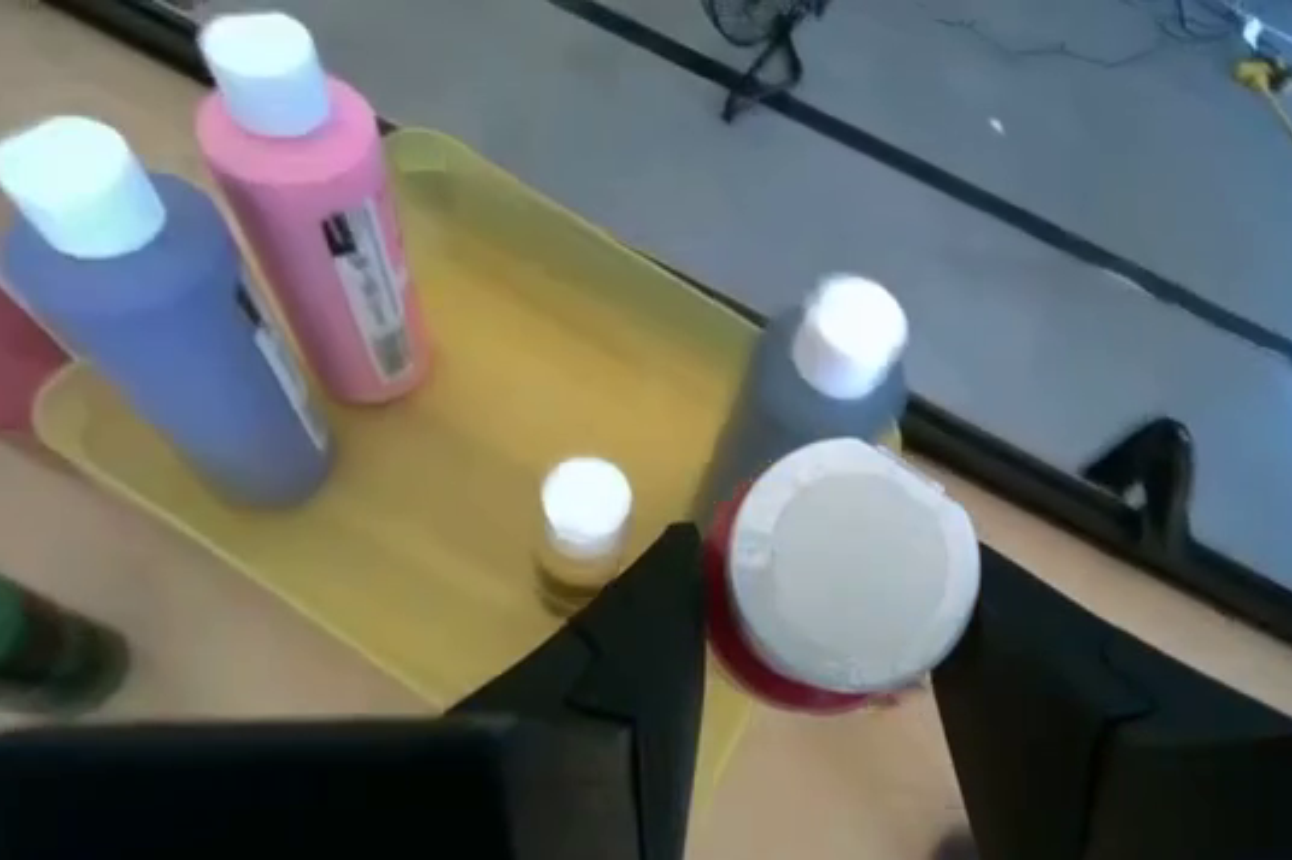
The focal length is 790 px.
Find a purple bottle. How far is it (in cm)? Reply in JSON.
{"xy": [160, 326], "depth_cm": 20.9}
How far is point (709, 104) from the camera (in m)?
1.705
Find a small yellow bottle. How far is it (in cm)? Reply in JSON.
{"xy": [584, 535], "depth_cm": 23.6}
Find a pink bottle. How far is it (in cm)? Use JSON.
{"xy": [307, 230], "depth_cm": 24.5}
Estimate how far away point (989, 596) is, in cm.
8.3
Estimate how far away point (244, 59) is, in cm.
21.0
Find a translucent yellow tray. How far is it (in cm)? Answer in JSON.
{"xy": [476, 521], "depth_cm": 33.0}
